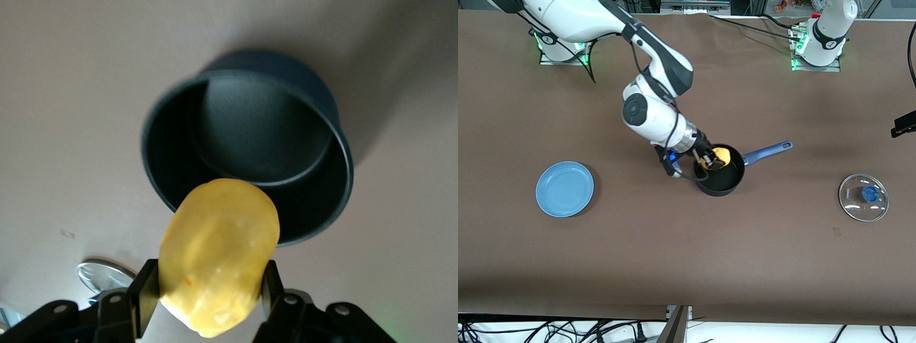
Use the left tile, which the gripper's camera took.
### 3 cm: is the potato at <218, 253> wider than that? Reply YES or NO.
YES

